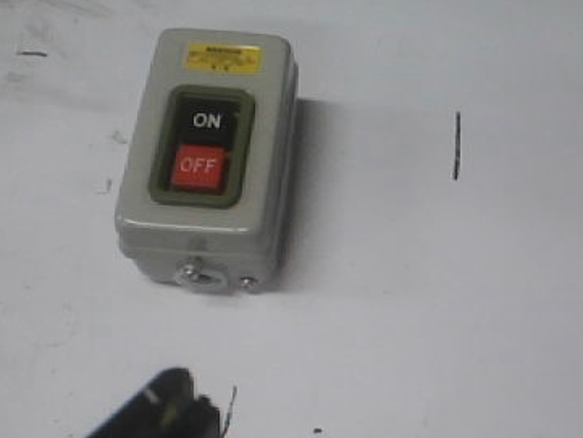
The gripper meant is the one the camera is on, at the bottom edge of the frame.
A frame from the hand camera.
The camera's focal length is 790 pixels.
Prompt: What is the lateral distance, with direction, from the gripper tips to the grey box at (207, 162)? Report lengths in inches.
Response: 2.9 in to the left, roughly.

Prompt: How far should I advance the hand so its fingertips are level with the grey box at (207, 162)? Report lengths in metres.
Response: It's 0.186 m.

